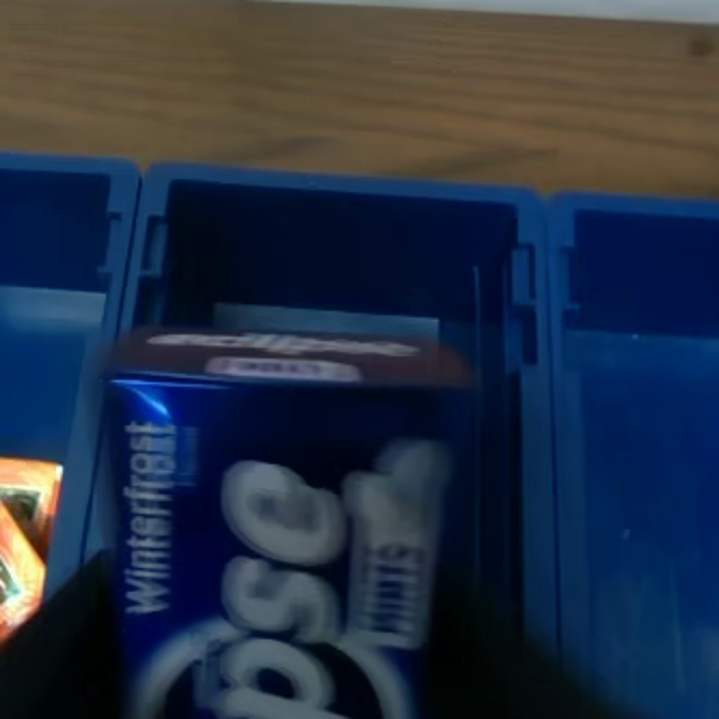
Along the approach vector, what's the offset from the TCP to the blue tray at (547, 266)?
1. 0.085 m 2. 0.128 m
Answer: 1.
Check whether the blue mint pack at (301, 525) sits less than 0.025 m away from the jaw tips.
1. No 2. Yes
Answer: 1.
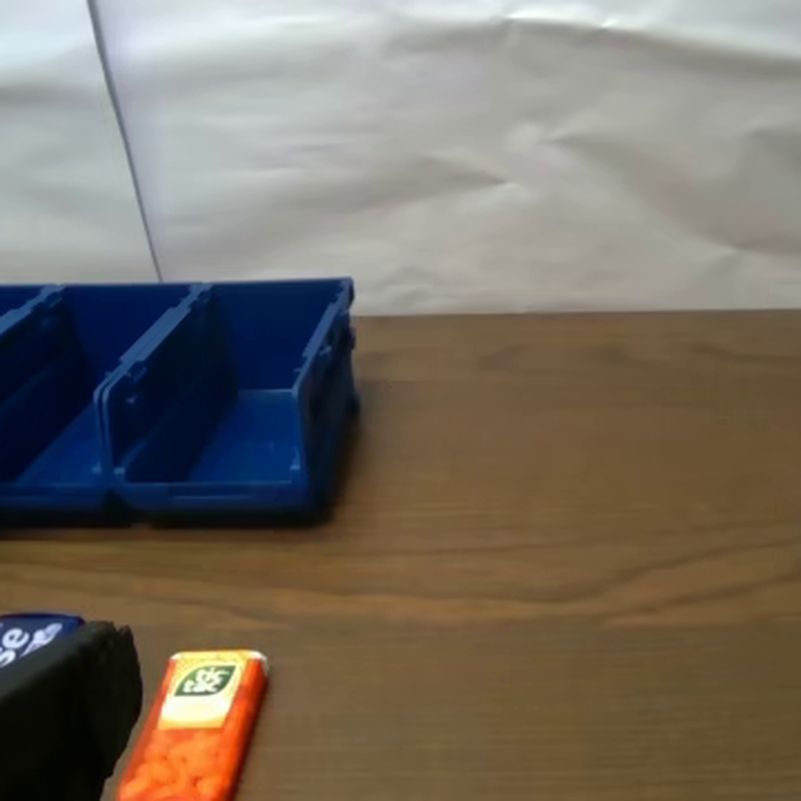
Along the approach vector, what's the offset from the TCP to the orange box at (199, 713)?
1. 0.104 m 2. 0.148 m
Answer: 1.
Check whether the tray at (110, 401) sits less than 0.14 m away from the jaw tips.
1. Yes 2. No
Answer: 2.
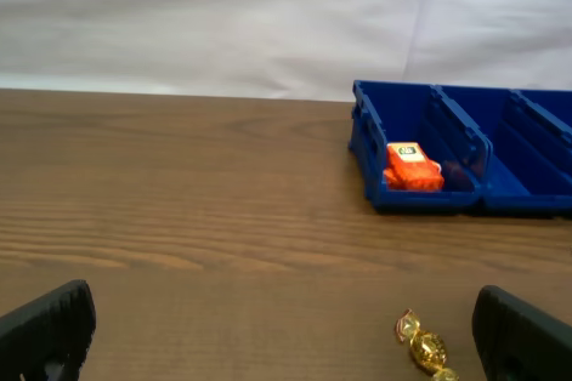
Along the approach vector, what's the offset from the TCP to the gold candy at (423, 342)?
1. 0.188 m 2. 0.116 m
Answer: 2.
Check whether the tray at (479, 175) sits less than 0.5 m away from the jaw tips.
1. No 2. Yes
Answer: 2.
